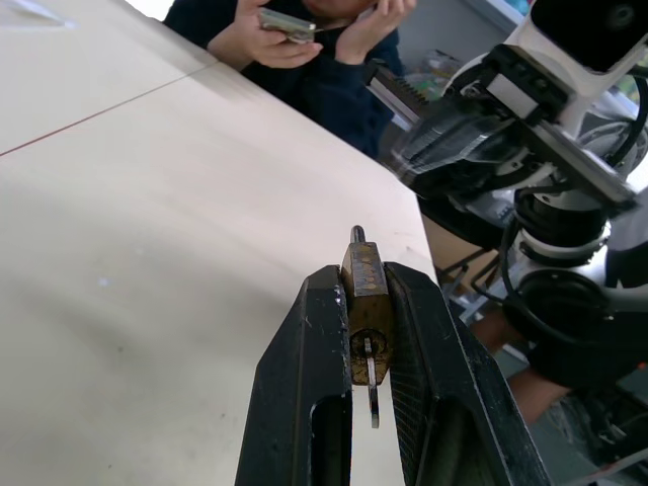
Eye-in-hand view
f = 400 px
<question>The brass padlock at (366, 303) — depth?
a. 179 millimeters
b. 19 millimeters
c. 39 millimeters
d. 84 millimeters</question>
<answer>d.</answer>
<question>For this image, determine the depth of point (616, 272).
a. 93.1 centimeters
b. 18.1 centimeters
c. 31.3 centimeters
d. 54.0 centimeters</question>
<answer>c.</answer>
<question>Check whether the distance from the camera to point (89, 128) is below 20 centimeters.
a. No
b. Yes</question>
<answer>a.</answer>
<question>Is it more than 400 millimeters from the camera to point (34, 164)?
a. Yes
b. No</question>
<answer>b.</answer>
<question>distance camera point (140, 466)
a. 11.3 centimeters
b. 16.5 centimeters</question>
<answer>b.</answer>
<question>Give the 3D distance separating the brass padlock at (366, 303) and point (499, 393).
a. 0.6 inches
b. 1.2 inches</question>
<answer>b.</answer>
